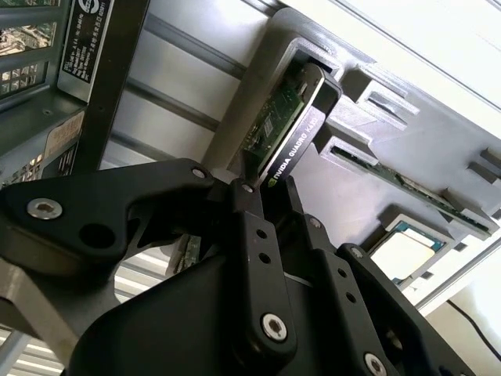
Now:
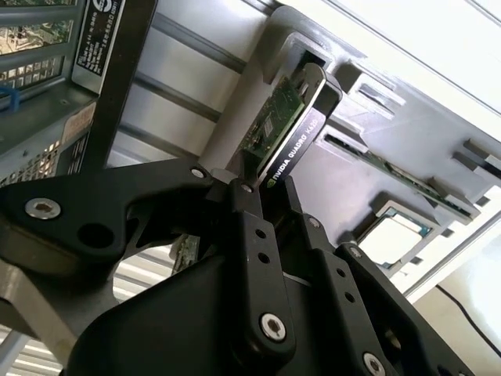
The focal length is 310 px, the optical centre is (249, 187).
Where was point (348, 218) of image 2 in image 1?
[356, 231]
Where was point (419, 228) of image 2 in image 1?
[432, 242]
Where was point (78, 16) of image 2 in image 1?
[63, 17]
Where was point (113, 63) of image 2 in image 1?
[102, 69]
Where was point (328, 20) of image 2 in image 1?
[335, 22]
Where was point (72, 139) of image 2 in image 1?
[57, 151]
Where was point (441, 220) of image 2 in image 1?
[454, 234]
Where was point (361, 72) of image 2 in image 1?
[370, 79]
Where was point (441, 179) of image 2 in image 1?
[455, 191]
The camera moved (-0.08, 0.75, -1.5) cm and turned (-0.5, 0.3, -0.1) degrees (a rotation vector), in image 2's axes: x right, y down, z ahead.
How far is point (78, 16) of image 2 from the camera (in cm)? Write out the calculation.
In image 1: (63, 17)
Lens distortion: small
Without the rotation = (63, 17) rotated by (0.5, -0.3, 0.1) degrees = (60, 13)
Parallax in x = 60 − 78 = -18 px
Pixels from centre = 60 − 249 = -189 px
Depth = (focal length × move right − pixels from centre × move ahead) ÷ parallax = (310 × (-0.08) − (-189) × (-1.5)) ÷ (-18) = (-24.8 − 283.5) ÷ (-18) = -308.3 ÷ (-18) = 17.1 cm
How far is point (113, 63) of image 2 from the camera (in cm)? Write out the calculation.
In image 1: (102, 69)
Lens distortion: small
Without the rotation = (102, 69) rotated by (0.5, -0.3, 0.1) degrees = (100, 65)
Parallax in x = 100 − 113 = -13 px
Pixels from centre = 100 − 249 = -149 px
Depth = (focal length × move right − pixels from centre × move ahead) ÷ parallax = (310 × (-0.08) − (-149) × (-1.5)) ÷ (-13) = (-24.8 − 223.5) ÷ (-13) = -248.3 ÷ (-13) = 19.1 cm
